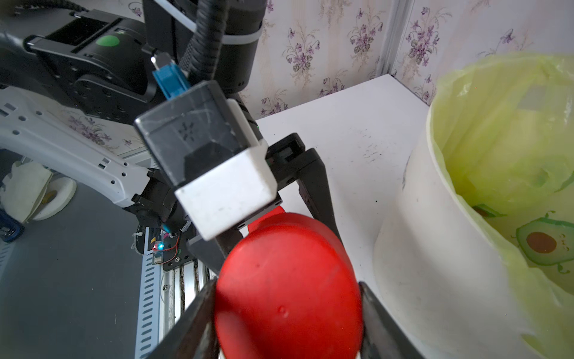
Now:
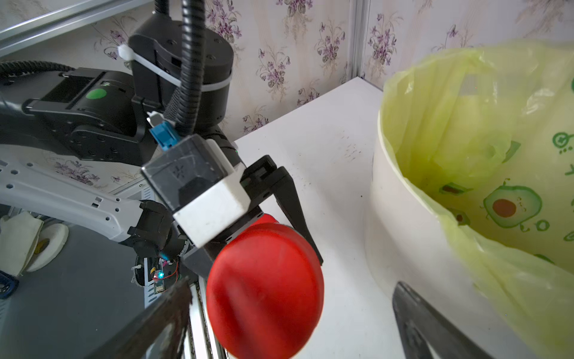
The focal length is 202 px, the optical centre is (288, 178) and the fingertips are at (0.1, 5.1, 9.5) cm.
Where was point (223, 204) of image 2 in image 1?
[244, 184]
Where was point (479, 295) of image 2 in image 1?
[527, 349]
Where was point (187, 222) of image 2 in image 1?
[194, 203]
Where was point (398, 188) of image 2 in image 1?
[442, 205]
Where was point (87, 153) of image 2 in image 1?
[93, 108]
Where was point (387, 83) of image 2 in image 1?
[440, 81]
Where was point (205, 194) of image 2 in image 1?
[221, 168]
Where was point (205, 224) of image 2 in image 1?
[218, 210]
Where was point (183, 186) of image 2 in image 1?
[192, 153]
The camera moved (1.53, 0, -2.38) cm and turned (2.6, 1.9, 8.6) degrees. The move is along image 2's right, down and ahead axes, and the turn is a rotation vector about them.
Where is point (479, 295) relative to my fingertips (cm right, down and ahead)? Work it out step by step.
In image 1: (527, 349)
Lens distortion: small
Corrected for the turn = (527, 349) rotated by (-2.6, -1.9, -8.6) degrees = (543, 320)
Disparity in x = 543 - 479 = 64 px
Pixels from centre = 543 - 288 = 255 px
Depth = (focal length × move right - pixels from centre × move ahead) / disparity = (202 × 1.53 - 255 × (-2.38)) / 64 = (309.06 - (-606.9)) / 64 = 915.96 / 64 = 14.3 cm
Right of the camera ≈ 13.5 cm
Down from the camera ≈ 7.8 cm
Offset = (right, down, depth) - fingertips = (13.5, 7.8, 14.3) - (0.1, 5.1, 9.5) = (13.4, 2.7, 4.8) cm
Would the fingertips close on that exact spot? no
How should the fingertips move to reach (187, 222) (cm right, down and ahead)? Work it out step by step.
In image 1: (194, 203)
Lens distortion: small, but non-square pixels can throw off triangulation
Depth by eye ≈ 10.2 cm
Right of the camera = (x - centre x) × depth / focal length = (187 - 288) × 10.2 / 202 = -5.1 cm
Down from the camera = (y - centre y) × depth / focal length = (222 - 178) × 10.2 / 202 = 2.2 cm
Offset = (right, down, depth) - fingertips = (-5.1, 2.2, 10.2) - (0.1, 5.1, 9.5) = (-5.2, -2.9, 0.7) cm
Would the fingertips close on that exact spot? no
